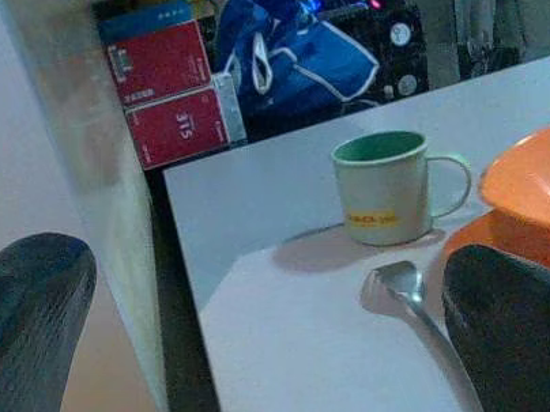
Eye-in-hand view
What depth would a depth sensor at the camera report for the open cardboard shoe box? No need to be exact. This photo doesn't show any open cardboard shoe box.
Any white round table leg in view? No.
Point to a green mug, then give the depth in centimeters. column 384, row 185, 46 cm
